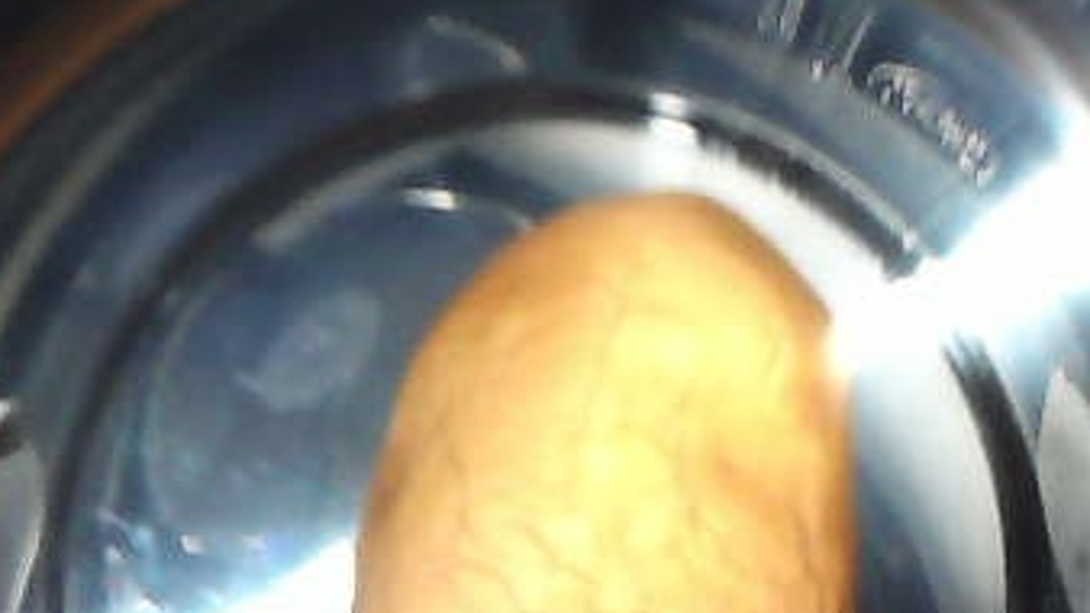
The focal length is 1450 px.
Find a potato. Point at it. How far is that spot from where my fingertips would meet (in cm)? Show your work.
Where the fingertips would meet: pixel (550, 447), depth ~ 13.4 cm
Potato: pixel (607, 524), depth ~ 13.0 cm
Forward = object depth - fingertip depth = 13.0 - 13.4 = -0.4 cm
Right of the fingertips ~ 0.5 cm
Down from the fingertips ~ 0.6 cm
Straight-line distance = sqrt(forward**2 + right**2 + down**2) = sqrt((-0.4)**2 + 0.5**2 + 0.6**2) = 0.9 cm
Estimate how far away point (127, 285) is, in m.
0.20
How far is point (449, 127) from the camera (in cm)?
20.7
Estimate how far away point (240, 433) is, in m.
0.20
